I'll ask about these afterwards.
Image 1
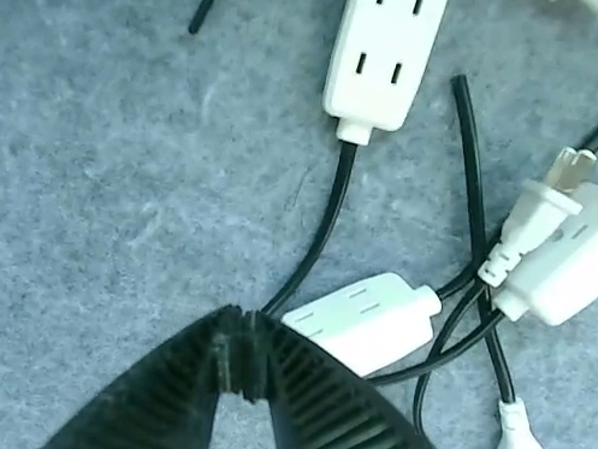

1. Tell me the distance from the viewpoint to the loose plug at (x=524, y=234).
20.8cm
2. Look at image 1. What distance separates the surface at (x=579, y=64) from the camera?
20.4cm
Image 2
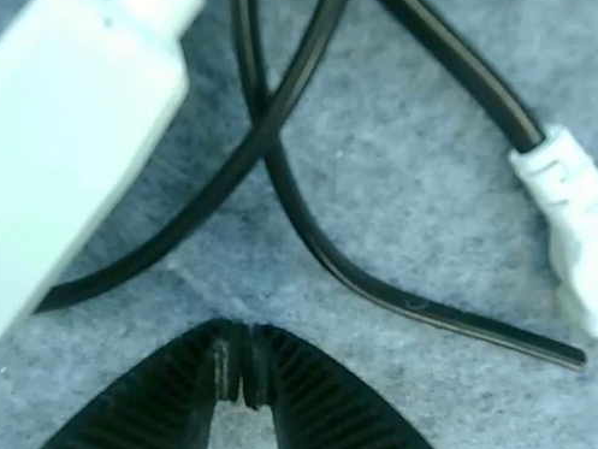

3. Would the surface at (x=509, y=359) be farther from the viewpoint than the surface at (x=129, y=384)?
yes
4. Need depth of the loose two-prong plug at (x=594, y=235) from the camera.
11.2cm
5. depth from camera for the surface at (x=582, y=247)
11.4cm
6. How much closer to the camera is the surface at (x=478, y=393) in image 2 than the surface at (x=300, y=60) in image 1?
5.0cm
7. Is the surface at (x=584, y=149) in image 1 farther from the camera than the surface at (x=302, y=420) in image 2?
yes
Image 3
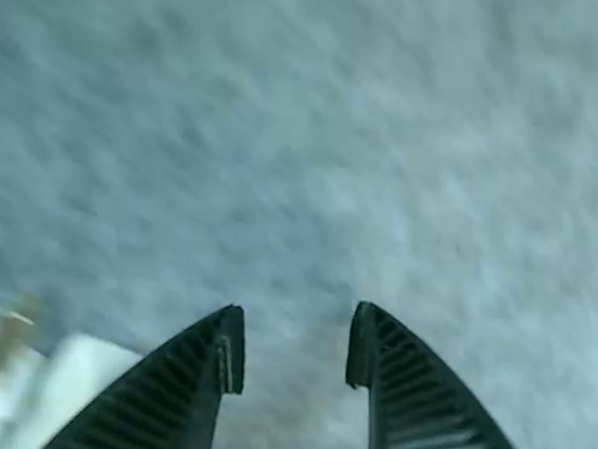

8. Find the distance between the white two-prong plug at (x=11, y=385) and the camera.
13.6cm
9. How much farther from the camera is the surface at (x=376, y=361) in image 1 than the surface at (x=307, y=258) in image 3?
6.7cm
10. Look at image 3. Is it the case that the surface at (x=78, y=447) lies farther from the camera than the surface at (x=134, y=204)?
no
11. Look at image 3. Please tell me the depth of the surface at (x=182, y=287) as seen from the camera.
14.2cm
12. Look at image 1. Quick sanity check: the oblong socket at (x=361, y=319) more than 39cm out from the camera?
no
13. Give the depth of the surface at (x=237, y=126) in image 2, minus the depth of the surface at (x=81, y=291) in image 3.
-2.0cm
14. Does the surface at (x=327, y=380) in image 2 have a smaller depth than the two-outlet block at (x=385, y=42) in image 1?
yes
